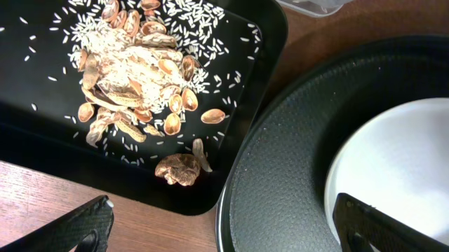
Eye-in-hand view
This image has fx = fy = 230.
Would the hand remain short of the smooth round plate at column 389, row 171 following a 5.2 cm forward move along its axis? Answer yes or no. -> Yes.
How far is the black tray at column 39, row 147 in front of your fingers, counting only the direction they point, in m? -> 0.098 m forward.
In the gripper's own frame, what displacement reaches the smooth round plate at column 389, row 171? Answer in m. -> Go 0.176 m right, 0.077 m down and 0.126 m forward.
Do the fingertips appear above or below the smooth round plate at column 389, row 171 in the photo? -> In the photo, the fingertips are below the smooth round plate at column 389, row 171.
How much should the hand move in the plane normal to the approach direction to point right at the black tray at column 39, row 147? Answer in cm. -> The sideways and vertical offset from the gripper's axis to the black tray at column 39, row 147 is 16.2 cm left and 3.1 cm down.
